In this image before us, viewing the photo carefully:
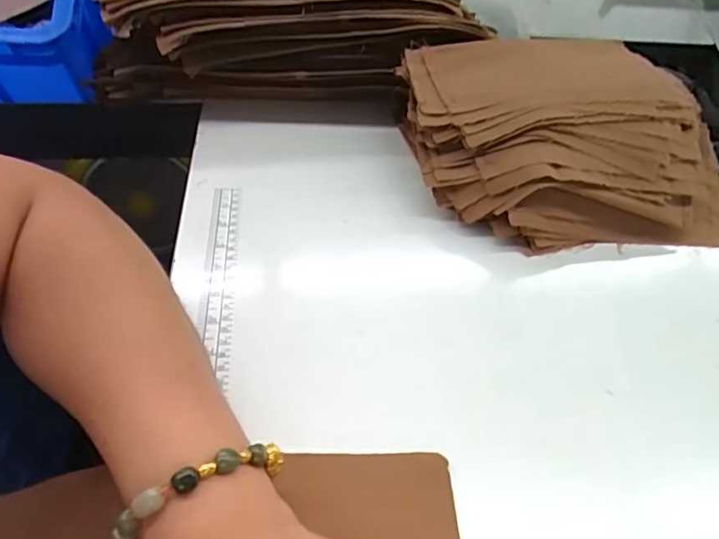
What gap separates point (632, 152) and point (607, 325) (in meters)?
0.146

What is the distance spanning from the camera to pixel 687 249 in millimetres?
448

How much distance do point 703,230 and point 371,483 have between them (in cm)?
37.0

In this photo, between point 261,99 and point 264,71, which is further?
point 261,99

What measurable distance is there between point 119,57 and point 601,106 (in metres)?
0.473

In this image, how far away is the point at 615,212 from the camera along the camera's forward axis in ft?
1.427

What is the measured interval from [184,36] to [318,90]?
0.135 m

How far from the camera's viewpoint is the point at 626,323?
442 millimetres

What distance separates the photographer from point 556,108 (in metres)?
0.425

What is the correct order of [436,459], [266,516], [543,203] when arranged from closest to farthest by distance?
1. [266,516]
2. [436,459]
3. [543,203]

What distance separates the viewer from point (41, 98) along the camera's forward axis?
545 mm

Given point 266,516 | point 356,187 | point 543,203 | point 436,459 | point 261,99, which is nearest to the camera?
point 266,516

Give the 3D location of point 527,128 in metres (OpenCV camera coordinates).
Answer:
(0.136, -0.114, 0.422)

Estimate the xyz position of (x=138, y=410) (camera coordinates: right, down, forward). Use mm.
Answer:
(-96, 61, 230)

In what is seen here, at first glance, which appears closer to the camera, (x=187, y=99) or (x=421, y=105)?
(x=421, y=105)

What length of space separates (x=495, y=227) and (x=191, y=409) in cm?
28.2

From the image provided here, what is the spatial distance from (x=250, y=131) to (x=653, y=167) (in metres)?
0.371

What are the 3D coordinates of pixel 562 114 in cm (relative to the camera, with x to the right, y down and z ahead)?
(16.6, -12.7, 42.6)

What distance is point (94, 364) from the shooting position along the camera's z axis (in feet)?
0.778

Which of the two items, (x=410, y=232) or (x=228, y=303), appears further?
(x=228, y=303)

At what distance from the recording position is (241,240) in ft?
1.531

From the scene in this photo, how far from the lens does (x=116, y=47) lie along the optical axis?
1.785ft

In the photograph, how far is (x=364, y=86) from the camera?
0.534m
